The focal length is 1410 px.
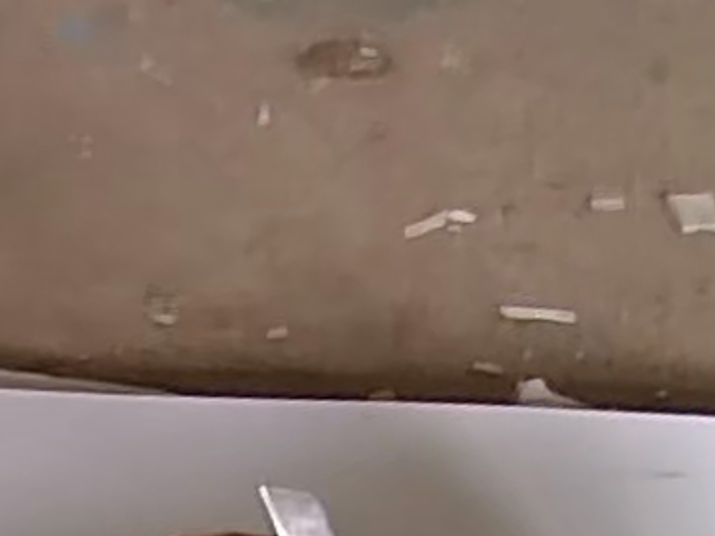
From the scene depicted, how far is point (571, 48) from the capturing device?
1.49 metres

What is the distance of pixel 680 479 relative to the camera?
35.04 inches

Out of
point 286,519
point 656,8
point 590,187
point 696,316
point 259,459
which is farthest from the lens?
point 656,8

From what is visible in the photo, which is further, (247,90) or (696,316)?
(247,90)

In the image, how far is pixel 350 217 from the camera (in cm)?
124.7

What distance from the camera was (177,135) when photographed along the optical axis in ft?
4.26

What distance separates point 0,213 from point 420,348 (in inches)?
14.78

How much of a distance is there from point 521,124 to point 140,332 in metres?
0.47

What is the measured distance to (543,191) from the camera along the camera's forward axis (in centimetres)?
130.9

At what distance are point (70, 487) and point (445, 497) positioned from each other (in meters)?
0.23

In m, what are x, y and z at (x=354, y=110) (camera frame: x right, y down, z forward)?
(-0.003, -0.155, 1.375)

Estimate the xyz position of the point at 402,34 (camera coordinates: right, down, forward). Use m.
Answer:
(0.048, -0.249, 1.493)

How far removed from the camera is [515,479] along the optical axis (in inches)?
34.43

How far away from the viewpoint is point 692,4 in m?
1.56

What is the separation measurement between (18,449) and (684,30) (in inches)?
36.80

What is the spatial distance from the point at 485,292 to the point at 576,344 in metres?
0.09

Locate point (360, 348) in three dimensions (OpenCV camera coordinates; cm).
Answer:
(0.2, 6.4, 112.7)

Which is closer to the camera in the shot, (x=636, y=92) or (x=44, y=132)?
(x=44, y=132)

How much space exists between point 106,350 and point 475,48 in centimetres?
57.9

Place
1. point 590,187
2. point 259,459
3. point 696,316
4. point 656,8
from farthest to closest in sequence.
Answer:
1. point 656,8
2. point 590,187
3. point 696,316
4. point 259,459

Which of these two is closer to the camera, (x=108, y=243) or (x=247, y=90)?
(x=108, y=243)

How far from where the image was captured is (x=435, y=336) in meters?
1.15

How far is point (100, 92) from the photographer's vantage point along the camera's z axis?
1.34 m
